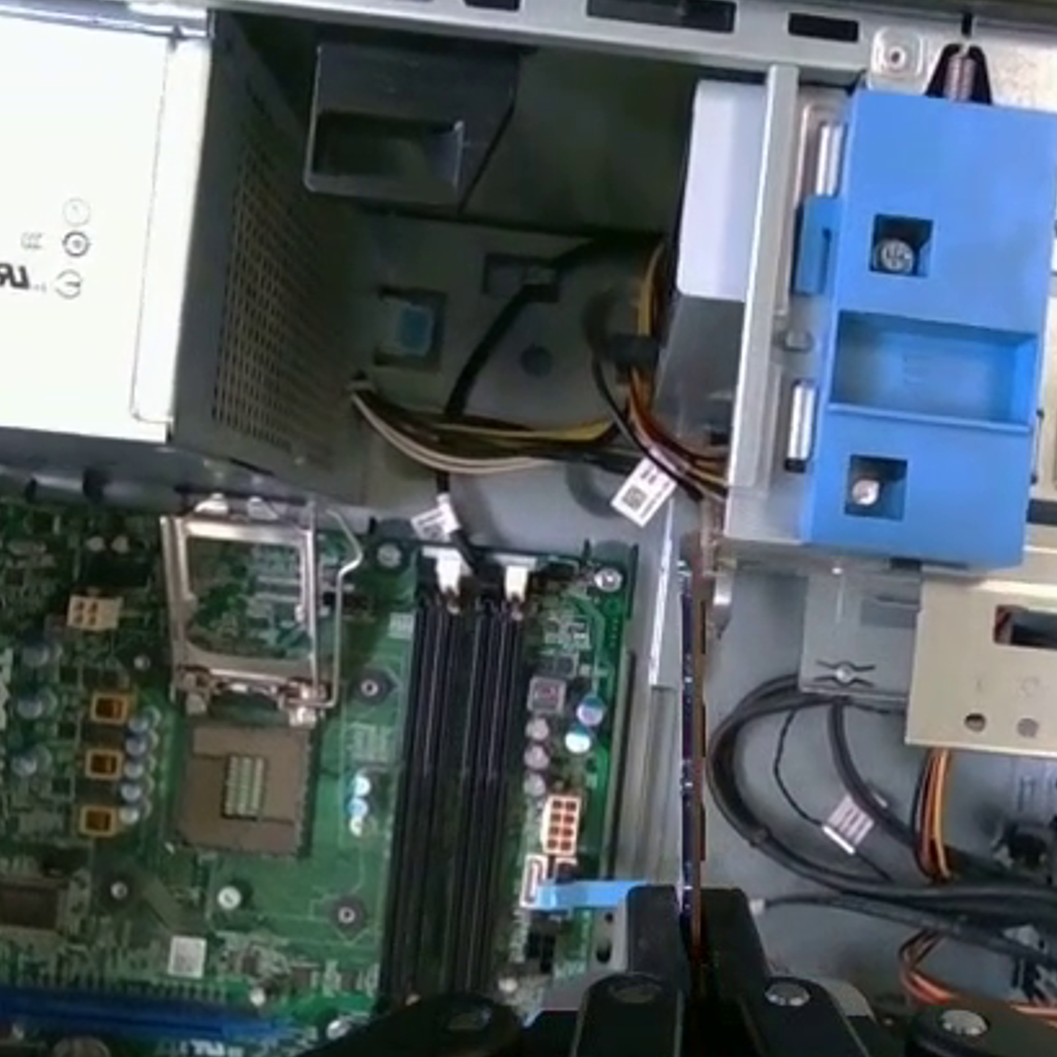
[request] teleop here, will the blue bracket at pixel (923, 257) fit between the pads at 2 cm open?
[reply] no
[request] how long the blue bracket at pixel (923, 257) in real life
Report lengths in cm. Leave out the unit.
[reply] 8.1
